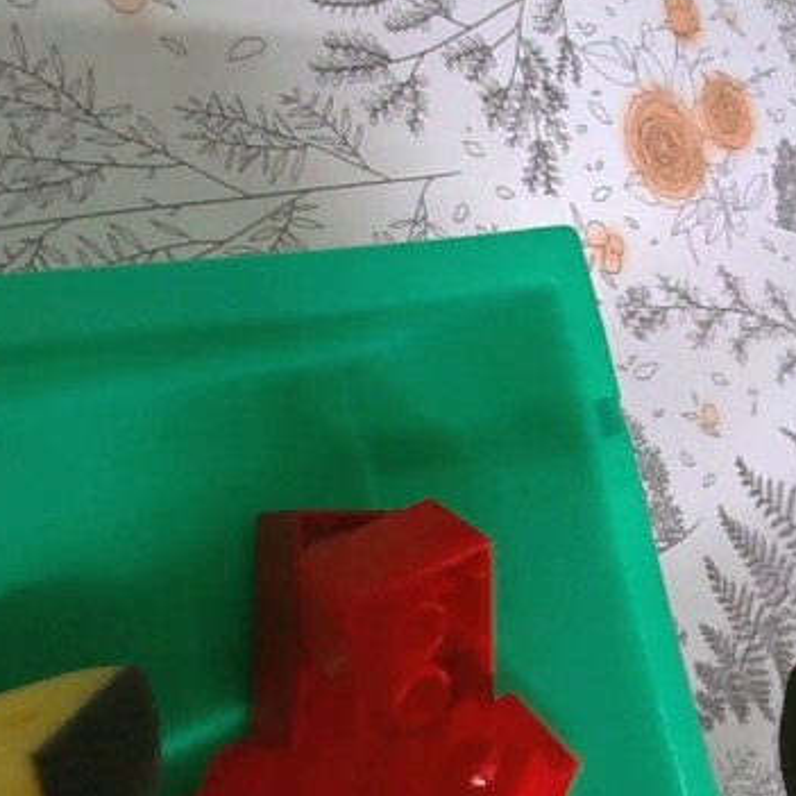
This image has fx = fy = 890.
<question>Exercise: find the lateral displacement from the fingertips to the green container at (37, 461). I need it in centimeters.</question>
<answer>I'd say 8 cm to the left.</answer>
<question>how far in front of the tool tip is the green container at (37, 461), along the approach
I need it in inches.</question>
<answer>Approx. 3 in.</answer>
